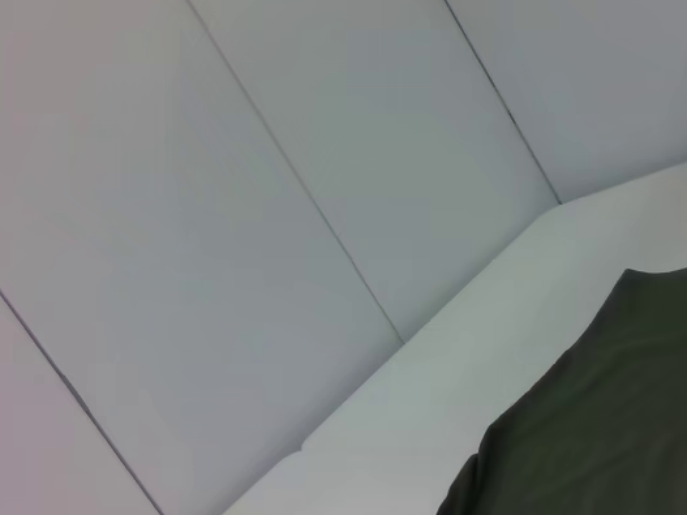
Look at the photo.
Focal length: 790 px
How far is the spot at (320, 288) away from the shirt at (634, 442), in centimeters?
53.2 centimeters
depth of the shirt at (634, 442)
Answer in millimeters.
535 millimeters
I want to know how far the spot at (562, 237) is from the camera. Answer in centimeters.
106.4 centimeters
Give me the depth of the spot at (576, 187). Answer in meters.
1.208 meters
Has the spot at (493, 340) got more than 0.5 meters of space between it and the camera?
yes
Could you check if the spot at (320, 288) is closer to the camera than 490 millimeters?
no
